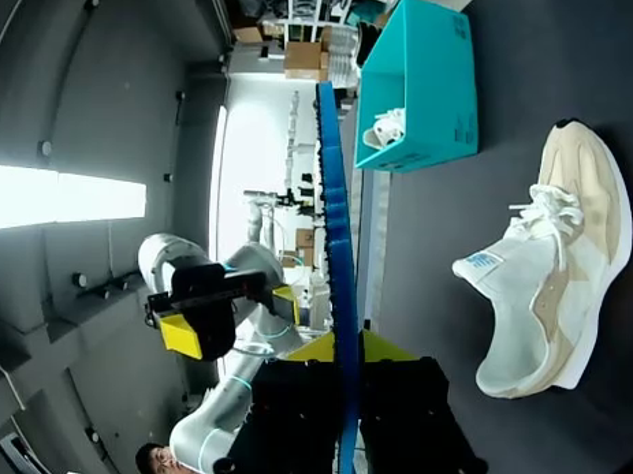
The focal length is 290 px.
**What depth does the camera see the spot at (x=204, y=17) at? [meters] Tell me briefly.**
Looks like 3.07 m.

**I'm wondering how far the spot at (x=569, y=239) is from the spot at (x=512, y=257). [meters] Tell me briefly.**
Looks like 0.06 m.

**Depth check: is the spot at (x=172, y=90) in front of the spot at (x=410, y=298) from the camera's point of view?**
No

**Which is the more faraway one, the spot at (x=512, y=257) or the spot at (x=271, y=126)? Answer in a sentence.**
The spot at (x=271, y=126), it's more distant.

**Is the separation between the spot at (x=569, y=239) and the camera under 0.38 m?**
Yes

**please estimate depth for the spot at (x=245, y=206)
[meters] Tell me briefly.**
Estimated at 1.76 m.

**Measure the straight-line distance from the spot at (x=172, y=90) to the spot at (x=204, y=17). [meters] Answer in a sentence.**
It's about 1.41 m.

